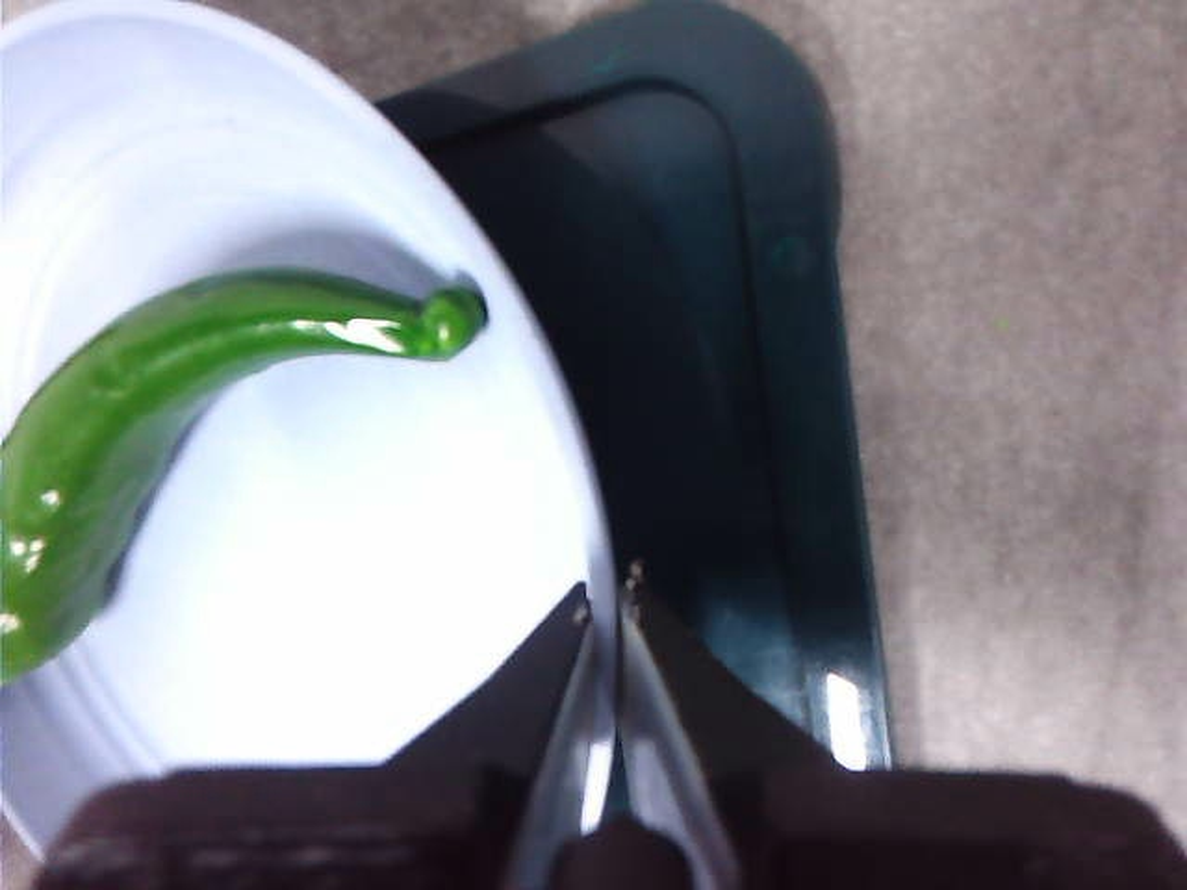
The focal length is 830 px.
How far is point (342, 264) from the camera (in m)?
0.153
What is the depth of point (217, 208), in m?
0.160
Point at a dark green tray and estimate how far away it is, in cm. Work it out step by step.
Location: (640, 158)
Endpoints: (566, 36), (878, 632)
Apparent size = sqrt((878 - 566)**2 + (632 - 36)**2) = 673 px
Actual size ~ 10.6 cm
Depth = focal length * actual size / apparent size = 830 * 10.6 / 673 = 13.1 cm
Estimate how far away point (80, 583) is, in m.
0.187
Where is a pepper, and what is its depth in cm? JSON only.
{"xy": [88, 449], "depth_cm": 16.4}
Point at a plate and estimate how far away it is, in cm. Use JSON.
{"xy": [368, 523], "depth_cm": 16.9}
